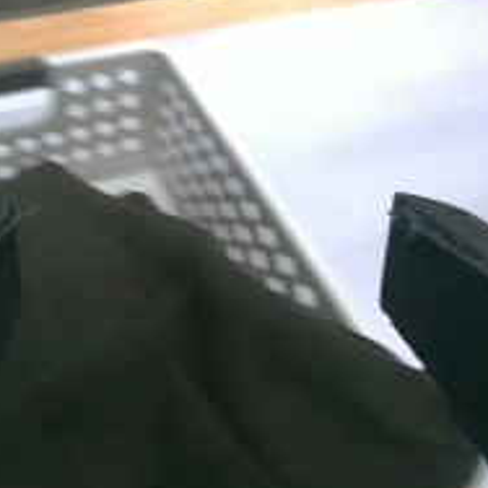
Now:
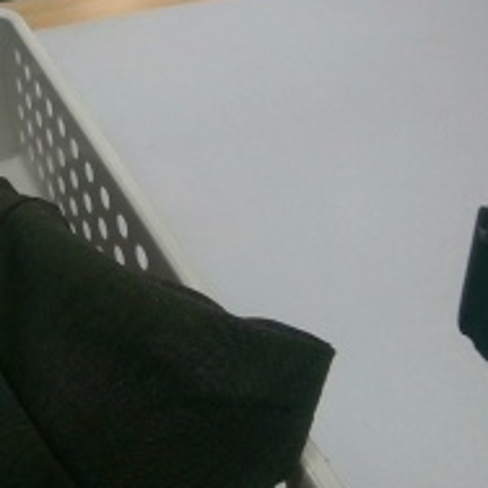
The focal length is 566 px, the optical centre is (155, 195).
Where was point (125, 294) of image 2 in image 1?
[318, 343]
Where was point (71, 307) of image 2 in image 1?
[266, 346]
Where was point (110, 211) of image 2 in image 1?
[271, 248]
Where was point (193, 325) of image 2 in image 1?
[386, 378]
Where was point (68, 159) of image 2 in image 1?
[223, 191]
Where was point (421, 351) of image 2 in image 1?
out of view
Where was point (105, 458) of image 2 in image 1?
[312, 479]
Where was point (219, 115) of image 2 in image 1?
[335, 134]
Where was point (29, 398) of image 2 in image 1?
[235, 420]
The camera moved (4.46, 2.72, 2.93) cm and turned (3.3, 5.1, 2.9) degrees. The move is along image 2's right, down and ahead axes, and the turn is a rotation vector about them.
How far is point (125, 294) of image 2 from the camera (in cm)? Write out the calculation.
Same point in image 1: (318, 343)
Lens distortion: small
With the camera's turn undone = (318, 343) rotated by (-3.3, -5.1, -2.9) degrees = (275, 368)
Disparity in x = 275 − 125 = 150 px
Pixels from centre = 275 − 155 = 120 px
Depth = (focal length × move right − pixels from centre × move ahead) ÷ disparity = (566 × 4.46 − 120 × 2.93) ÷ 150 = (2524.36 − 351.6) ÷ 150 = 2172.76 ÷ 150 = 14.5 cm
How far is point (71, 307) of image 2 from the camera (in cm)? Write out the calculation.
Same point in image 1: (266, 346)
Lens distortion: small
With the camera's turn undone = (266, 346) rotated by (-3.3, -5.1, -2.9) degrees = (224, 375)
Disparity in x = 224 − 71 = 153 px
Pixels from centre = 224 − 155 = 69 px
Depth = (focal length × move right − pixels from centre × move ahead) ÷ disparity = (566 × 4.46 − 69 × 2.93) ÷ 153 = (2524.36 − 202.17) ÷ 153 = 2322.19 ÷ 153 = 15.2 cm
